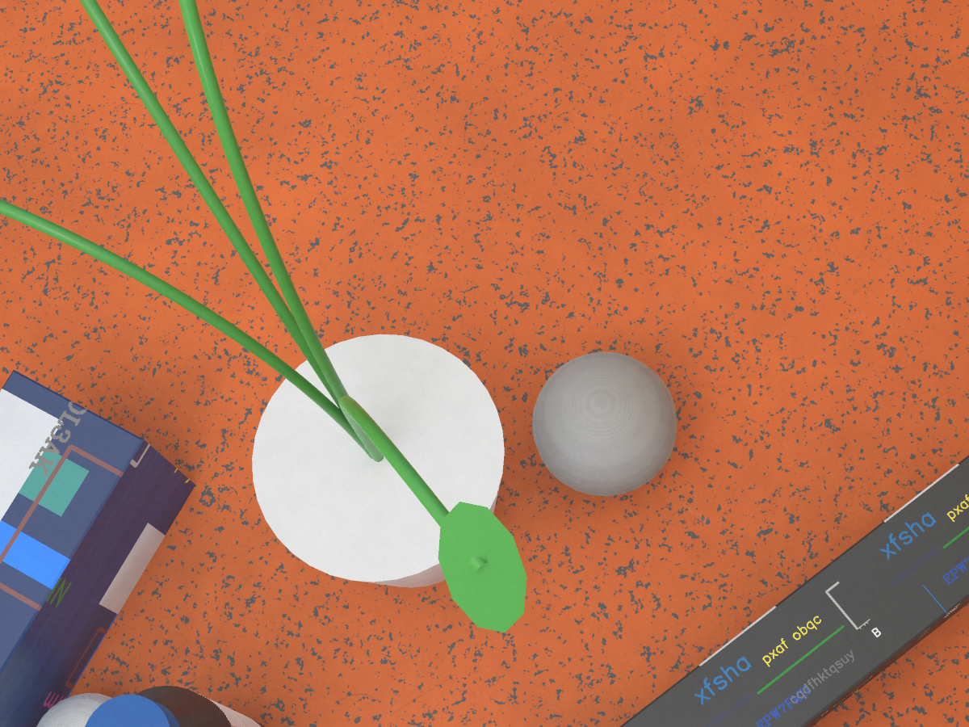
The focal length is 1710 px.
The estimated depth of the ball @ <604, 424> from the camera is 642 millimeters.
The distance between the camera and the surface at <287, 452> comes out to 624 millimeters.
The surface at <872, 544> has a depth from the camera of 632 millimeters.
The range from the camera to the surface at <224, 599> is 696 millimeters.
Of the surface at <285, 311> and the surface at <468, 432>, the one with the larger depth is the surface at <468, 432>.
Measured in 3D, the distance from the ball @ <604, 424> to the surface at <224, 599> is 177 millimeters.
